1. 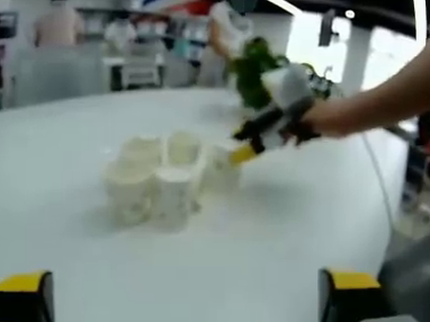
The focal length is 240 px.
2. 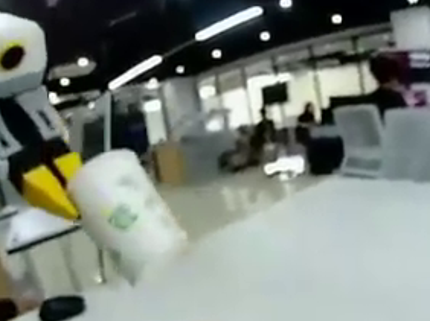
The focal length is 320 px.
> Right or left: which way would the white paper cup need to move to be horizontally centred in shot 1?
Right
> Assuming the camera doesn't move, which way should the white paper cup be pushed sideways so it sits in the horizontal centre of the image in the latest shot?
Right
